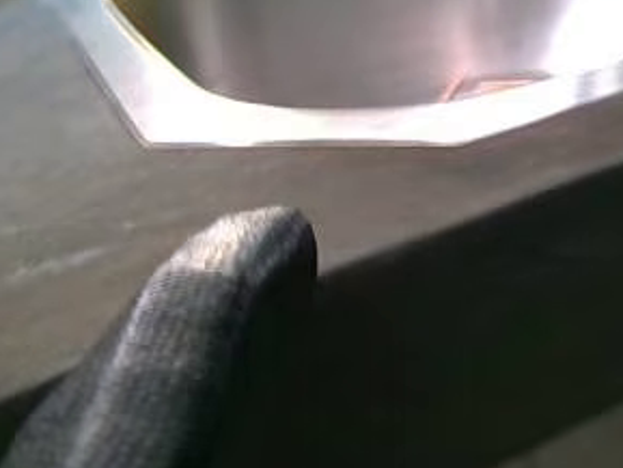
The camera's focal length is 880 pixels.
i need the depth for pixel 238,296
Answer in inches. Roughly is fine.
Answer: 3 inches
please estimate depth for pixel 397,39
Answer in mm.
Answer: 754 millimetres
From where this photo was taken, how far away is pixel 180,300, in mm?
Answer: 77 millimetres
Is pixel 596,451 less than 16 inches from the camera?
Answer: Yes
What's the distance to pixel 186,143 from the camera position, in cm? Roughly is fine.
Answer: 28 centimetres
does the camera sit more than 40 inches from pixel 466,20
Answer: No
